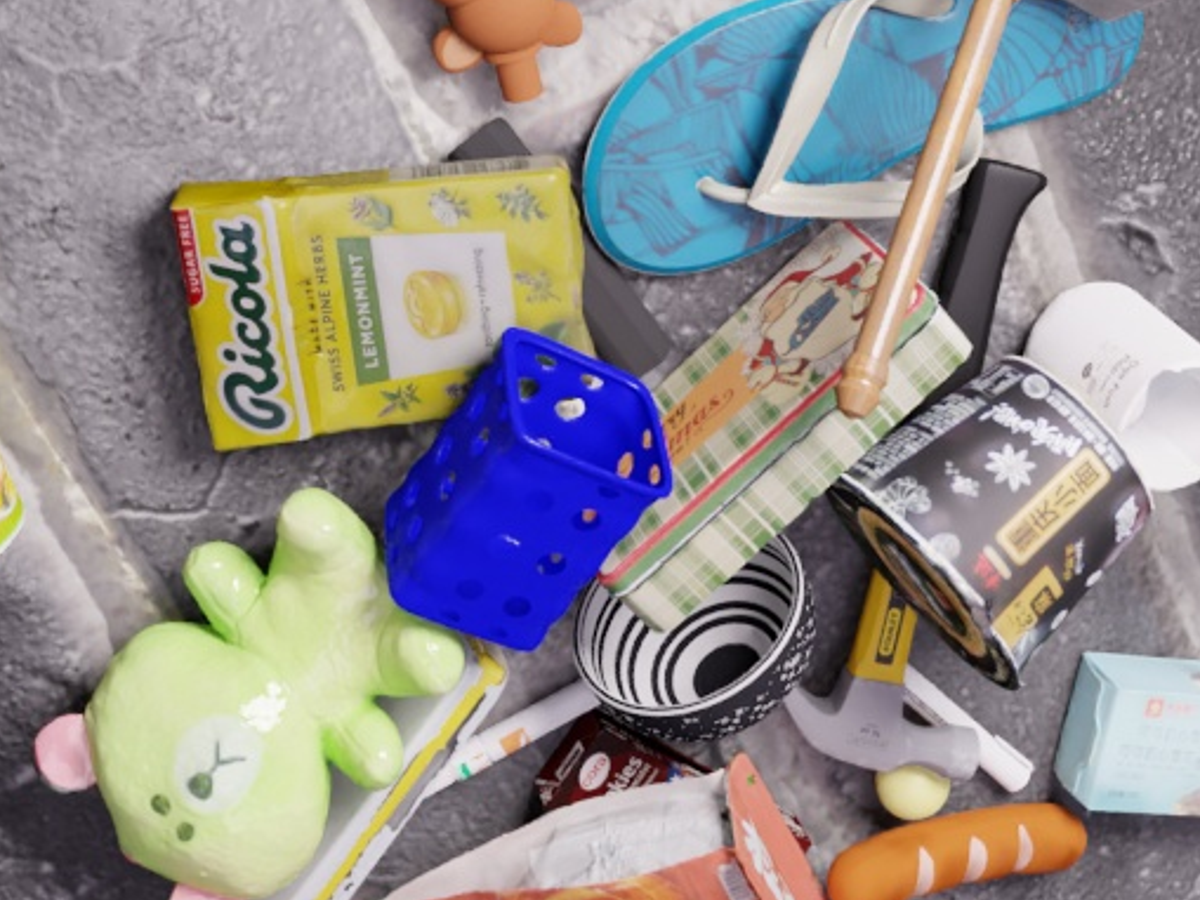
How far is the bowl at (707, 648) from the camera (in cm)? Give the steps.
Edge pixels: (577, 670), (814, 609)
Physical size parallel to the image plane ≈ 12.1 cm
Size in the image = √((814 - 577)² + (670 - 609)²) = 245 px
Focal length ≈ 2160 px
Depth = focal length · physical size / size in the image = 2160 · 12.1 / 245 = 106.7 cm
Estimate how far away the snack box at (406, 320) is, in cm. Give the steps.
Edge pixels: (187, 321), (583, 267)
Physical size parallel to the image plane ≈ 18.3 cm
Size in the image = √((583 - 187)² + (321 - 267)²) = 400 px
Depth = focal length · physical size / size in the image = 2160 · 18.3 / 400 = 98.8 cm
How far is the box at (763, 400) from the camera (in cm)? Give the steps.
Edge pixels: (605, 586), (924, 288)
Physical size parallel to the image plane ≈ 20.8 cm
Size in the image = √((924 - 605)² + (586 - 288)²) = 437 px
Depth = focal length · physical size / size in the image = 2160 · 20.8 / 437 = 102.8 cm
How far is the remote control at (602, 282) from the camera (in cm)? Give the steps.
Edge pixels: (471, 131), (654, 370)
Physical size parallel to the image plane ≈ 14.3 cm
Size in the image = √((654 - 471)² + (370 - 131)²) = 301 px
Depth = focal length · physical size / size in the image = 2160 · 14.3 / 301 = 102.6 cm
